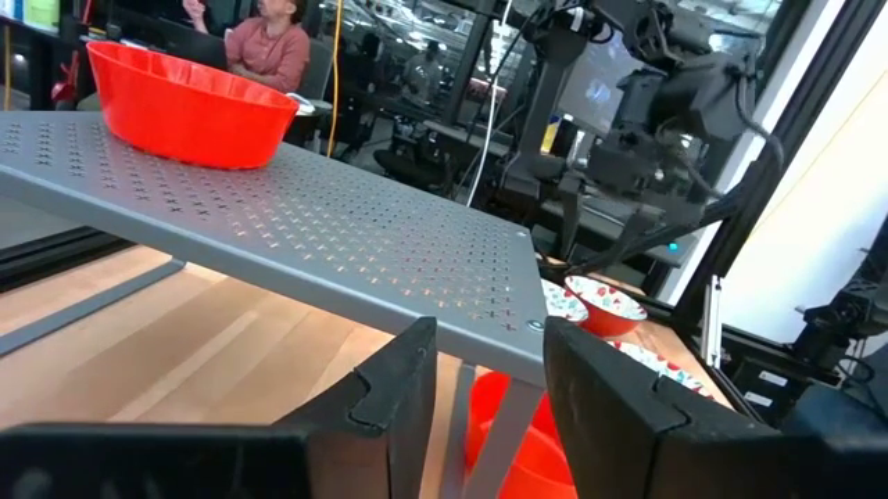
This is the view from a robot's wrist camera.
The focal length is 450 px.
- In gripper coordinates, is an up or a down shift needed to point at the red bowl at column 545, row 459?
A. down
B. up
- A. down
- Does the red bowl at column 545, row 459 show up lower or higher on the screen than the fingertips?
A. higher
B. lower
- B. lower
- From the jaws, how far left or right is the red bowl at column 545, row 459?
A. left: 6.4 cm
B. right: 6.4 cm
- B. right: 6.4 cm
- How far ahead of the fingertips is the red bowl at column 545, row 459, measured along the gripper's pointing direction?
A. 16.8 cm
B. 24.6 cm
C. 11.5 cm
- A. 16.8 cm
